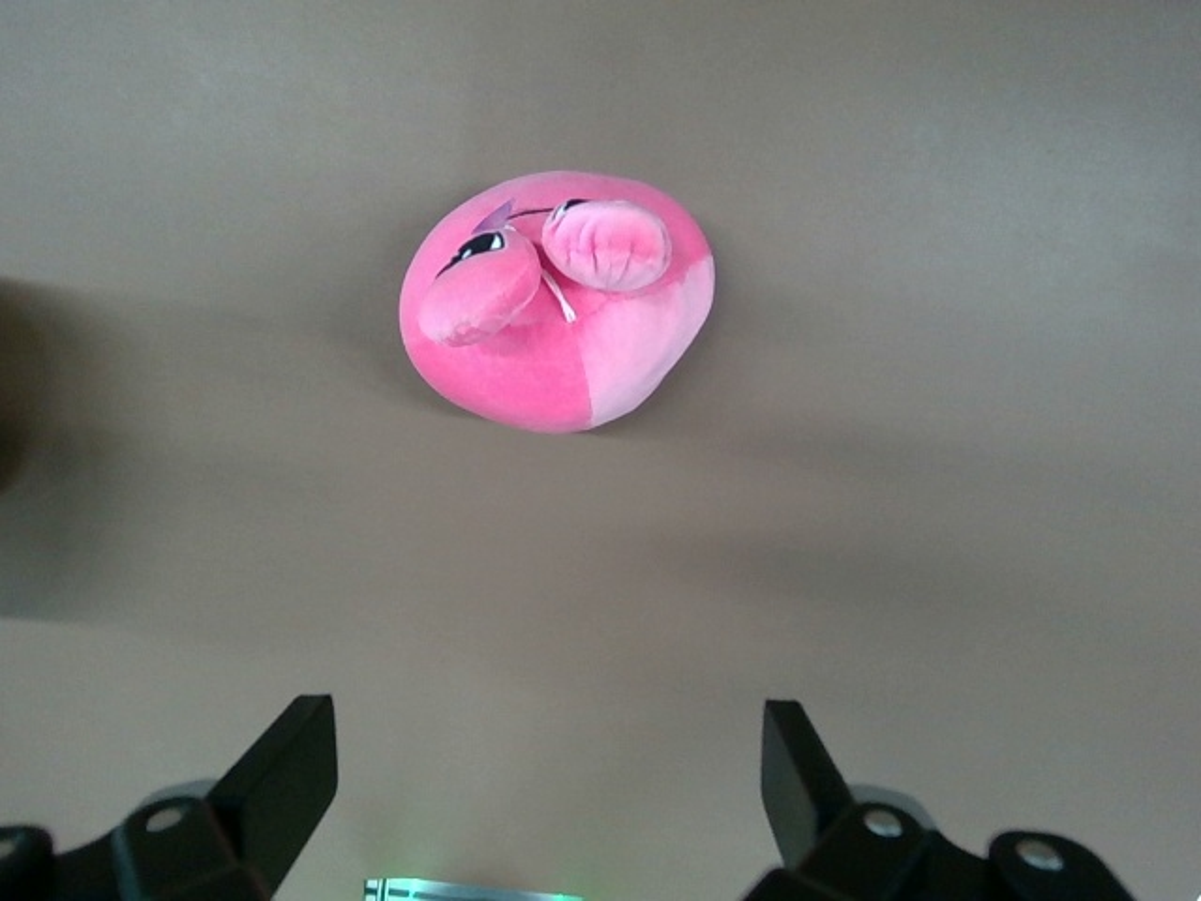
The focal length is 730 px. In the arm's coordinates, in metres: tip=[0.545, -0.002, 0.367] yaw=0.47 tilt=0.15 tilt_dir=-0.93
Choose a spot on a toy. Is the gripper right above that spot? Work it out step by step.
Toy: at (556, 295)
Where the gripper would land: (570, 404)
Gap right in the image ≈ -0.003 m
Gap up in the image ≈ 0.083 m
Image right, in the arm's axes = (cos(yaw), sin(yaw)) = (cos(0.47), sin(0.47)) = (0.892, 0.453)
Image up, in the arm's axes = (-sin(yaw), cos(yaw)) = (-0.453, 0.892)
Move = gap right · image right + gap up · image up = -0.003 · (0.892, 0.453) + 0.083 · (-0.453, 0.892) = (-0.040, 0.073) m
Goal = tip + move = (0.545, -0.002) + (-0.040, 0.073) = (0.505, 0.071) m
Length of the move = √((-0.040)² + 0.073²) = 0.083 m
Lined up (within 0.02 m)? 0.083 ≥ 0.02, so no
